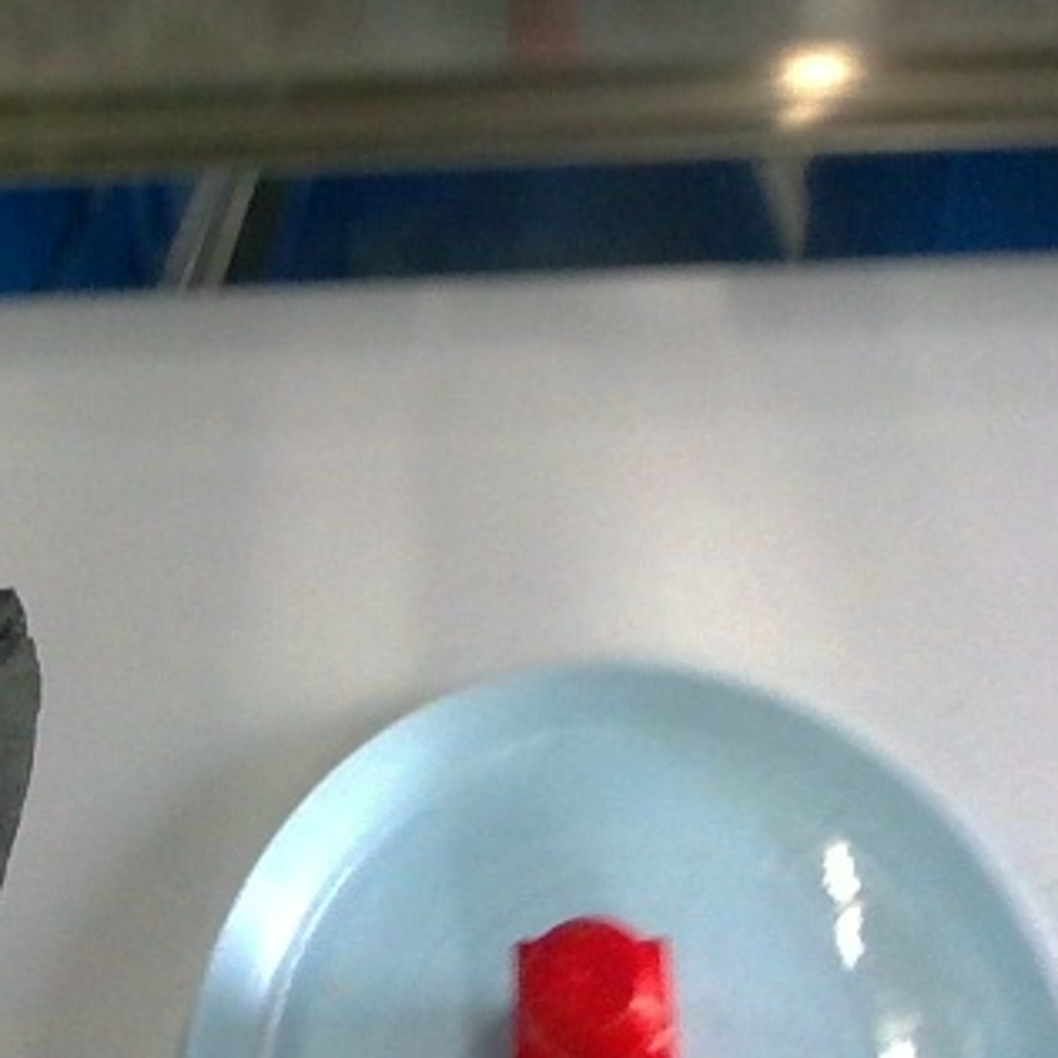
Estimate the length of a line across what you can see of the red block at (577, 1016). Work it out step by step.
Real size ≈ 3.2 cm
Opposite edges: (513, 1016), (674, 1016)
Apparent size = 674 - 513 = 161 px
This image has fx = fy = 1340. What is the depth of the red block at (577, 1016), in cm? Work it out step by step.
Depth = focal length * real size / apparent size = 1340 * 3.2 / 161 = 26.6 cm
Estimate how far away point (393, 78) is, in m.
0.397
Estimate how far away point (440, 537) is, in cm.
40.7
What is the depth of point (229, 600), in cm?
39.1
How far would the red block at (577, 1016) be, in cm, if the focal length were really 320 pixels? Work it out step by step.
Depth = focal length * real size / apparent size = 320 * 3.2 / 161 = 6.4 cm
